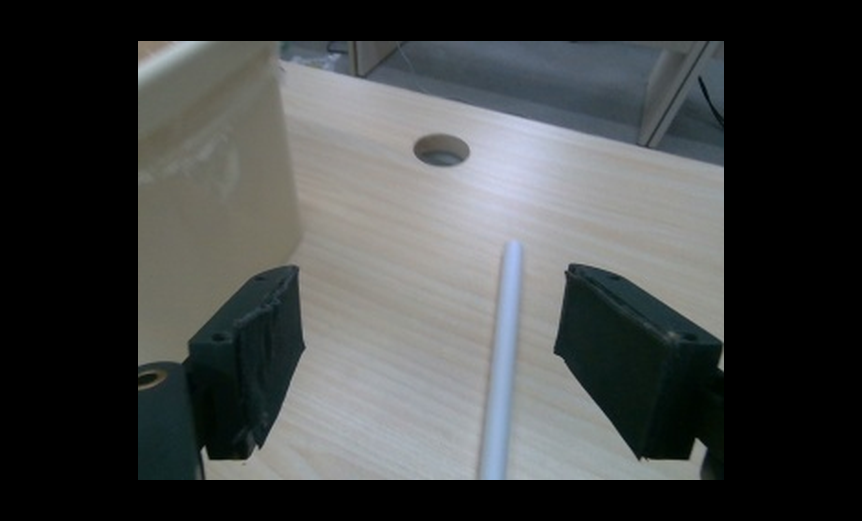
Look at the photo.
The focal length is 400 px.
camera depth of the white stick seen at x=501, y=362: 226 mm
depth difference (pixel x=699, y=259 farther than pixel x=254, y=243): 79 mm
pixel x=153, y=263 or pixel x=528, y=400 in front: pixel x=153, y=263
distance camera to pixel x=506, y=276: 268 mm
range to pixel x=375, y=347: 230 mm
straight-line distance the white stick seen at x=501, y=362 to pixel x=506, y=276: 63 mm
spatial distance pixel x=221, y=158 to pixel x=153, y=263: 53 mm
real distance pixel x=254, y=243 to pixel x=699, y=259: 300 mm
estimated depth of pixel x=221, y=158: 166 mm
